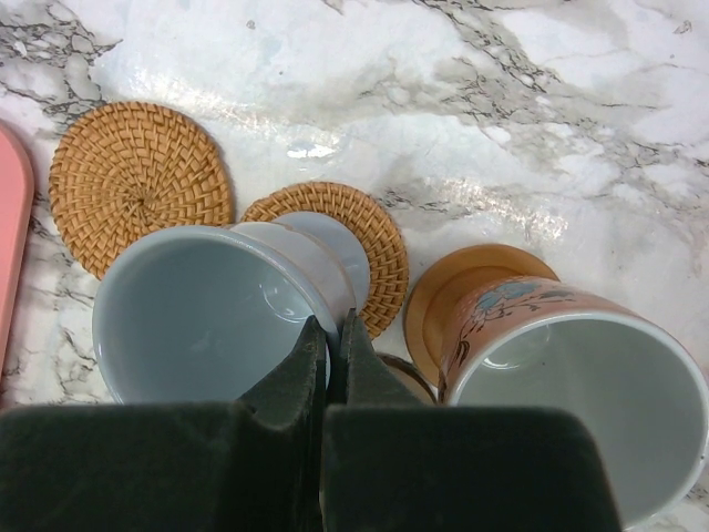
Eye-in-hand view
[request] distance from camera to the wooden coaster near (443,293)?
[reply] The range from the camera to the wooden coaster near (443,293) is 234 mm.
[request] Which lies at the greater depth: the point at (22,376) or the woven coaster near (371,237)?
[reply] Seen from the camera, of the point at (22,376) and the woven coaster near (371,237) the further one is the point at (22,376).
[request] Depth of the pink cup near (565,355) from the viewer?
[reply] The range from the camera to the pink cup near (565,355) is 213 mm.
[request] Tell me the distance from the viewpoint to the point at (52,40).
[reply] The image puts the point at (52,40) at a depth of 233 mm.
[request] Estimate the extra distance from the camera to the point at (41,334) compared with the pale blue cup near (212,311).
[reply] How much farther the point at (41,334) is than the pale blue cup near (212,311) from the camera: 94 mm.
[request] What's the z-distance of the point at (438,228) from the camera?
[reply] The estimated depth of the point at (438,228) from the camera is 234 mm.
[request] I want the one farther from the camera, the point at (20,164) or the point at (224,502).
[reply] Of the point at (20,164) and the point at (224,502), the more distant from the viewpoint is the point at (20,164).
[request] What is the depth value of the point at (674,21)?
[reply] The point at (674,21) sits 204 mm from the camera.
